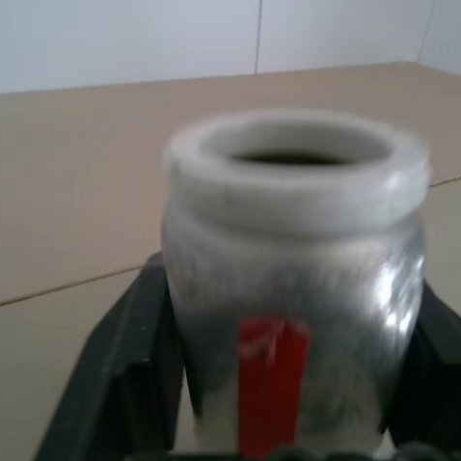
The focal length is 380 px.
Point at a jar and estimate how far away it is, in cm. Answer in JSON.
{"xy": [258, 229], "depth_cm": 5.3}
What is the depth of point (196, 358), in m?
0.065
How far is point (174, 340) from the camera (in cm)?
7.0
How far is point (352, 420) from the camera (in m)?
0.065
